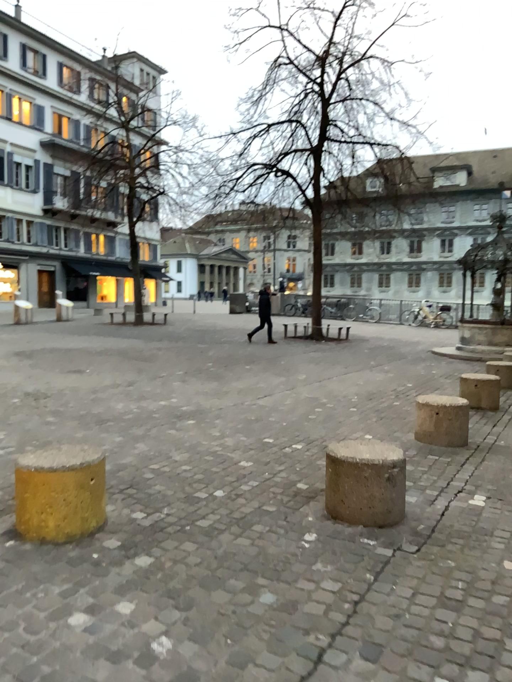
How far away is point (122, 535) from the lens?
3178 mm

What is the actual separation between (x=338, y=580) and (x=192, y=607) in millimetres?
716

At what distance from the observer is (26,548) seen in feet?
9.85

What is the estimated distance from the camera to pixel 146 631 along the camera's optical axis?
2314mm

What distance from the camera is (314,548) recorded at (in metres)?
3.07

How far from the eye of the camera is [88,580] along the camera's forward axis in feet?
8.84

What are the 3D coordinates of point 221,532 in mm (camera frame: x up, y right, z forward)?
(-1138, -191, 3248)

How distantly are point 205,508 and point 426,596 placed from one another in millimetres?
1480

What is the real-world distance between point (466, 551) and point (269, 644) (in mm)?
1367

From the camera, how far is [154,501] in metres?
3.70

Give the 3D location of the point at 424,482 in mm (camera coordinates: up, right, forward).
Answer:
(-1103, 1254, 4223)

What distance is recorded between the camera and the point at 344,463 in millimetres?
3391

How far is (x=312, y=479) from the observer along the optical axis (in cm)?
418

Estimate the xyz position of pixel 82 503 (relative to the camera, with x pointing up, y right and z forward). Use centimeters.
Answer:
(-93, -94, 310)

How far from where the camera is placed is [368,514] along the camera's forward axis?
3352mm
